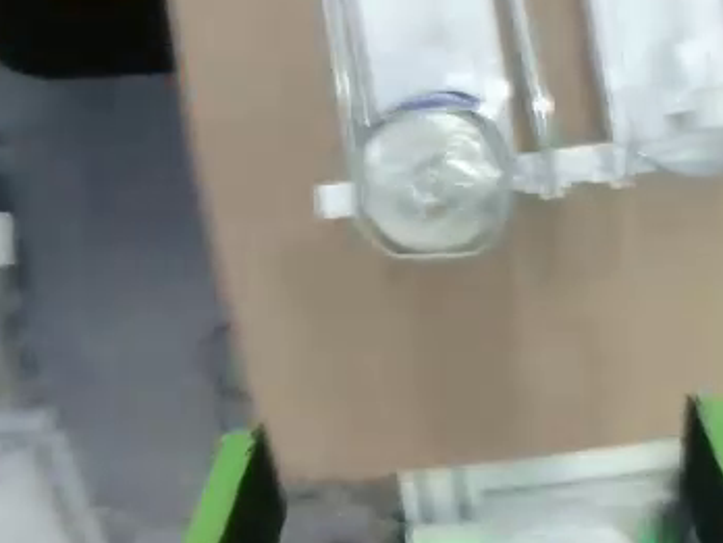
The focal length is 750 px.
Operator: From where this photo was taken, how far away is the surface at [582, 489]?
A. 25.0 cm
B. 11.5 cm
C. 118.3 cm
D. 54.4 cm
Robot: D. 54.4 cm
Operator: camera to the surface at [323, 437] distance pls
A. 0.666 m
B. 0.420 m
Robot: B. 0.420 m
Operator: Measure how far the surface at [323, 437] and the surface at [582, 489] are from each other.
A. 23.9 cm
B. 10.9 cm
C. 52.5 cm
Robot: A. 23.9 cm
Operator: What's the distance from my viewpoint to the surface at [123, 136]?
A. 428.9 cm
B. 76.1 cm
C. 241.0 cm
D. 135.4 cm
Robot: D. 135.4 cm
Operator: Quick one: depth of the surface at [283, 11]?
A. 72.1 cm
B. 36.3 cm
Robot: B. 36.3 cm
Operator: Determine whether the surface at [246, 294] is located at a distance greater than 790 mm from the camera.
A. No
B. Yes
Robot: A. No
